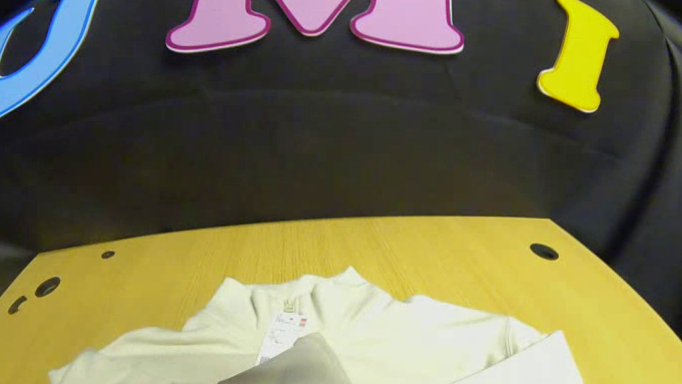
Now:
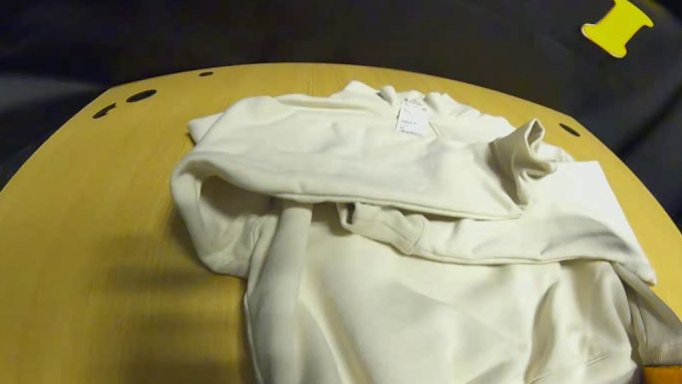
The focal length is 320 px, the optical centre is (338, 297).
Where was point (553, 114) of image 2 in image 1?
[524, 227]
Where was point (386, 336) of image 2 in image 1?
out of view
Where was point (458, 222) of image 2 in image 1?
out of view
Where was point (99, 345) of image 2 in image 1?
out of view
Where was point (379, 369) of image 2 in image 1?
out of view
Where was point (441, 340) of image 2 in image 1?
out of view
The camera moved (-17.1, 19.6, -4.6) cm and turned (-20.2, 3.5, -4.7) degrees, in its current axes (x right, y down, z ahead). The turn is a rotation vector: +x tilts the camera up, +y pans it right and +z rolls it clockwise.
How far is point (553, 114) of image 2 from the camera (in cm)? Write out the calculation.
Match in image 1: (524, 227)
Lens distortion: too large to triangulate
Depth by eye ≈ 52.8 cm
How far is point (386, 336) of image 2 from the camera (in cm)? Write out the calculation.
Match in image 1: out of view, so can't triangulate
Depth by eye ≈ 16.8 cm
